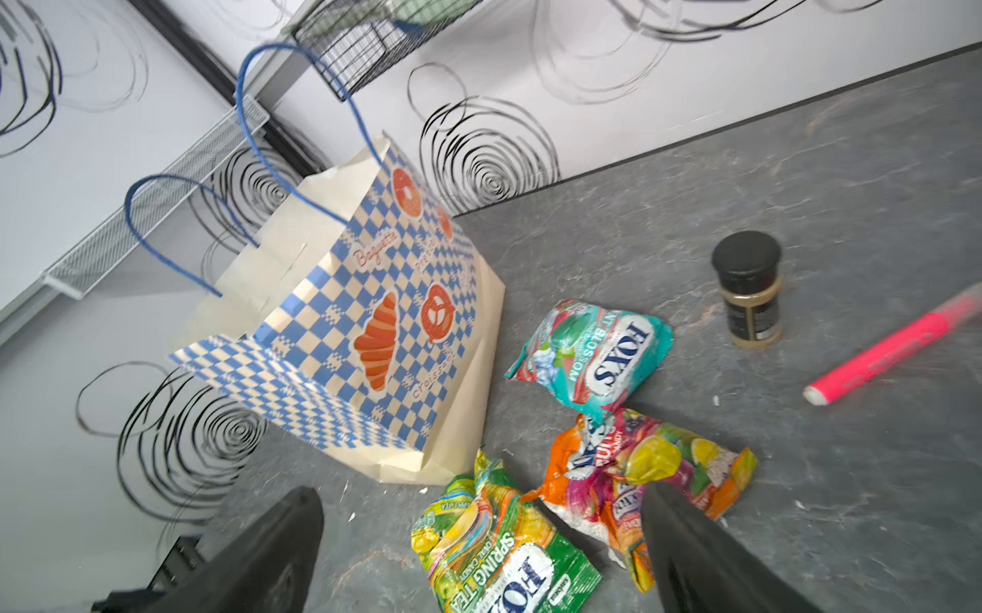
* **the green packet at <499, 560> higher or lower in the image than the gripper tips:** lower
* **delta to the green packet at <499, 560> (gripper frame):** 1 in right, then 9 in down, then 4 in forward
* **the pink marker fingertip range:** 12 in
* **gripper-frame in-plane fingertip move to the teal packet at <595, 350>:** 5 in right, then 4 in down
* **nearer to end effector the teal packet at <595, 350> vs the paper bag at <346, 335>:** the paper bag
